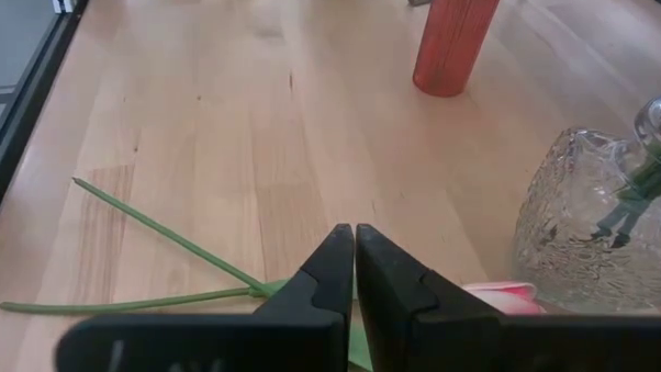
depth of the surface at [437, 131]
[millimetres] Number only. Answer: 311
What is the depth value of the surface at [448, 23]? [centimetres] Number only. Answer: 28.6
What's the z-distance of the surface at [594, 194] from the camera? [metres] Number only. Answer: 0.160
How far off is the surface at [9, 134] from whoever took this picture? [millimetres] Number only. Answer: 288
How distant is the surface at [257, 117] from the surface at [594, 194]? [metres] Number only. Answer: 0.246
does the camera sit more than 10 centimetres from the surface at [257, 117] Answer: yes
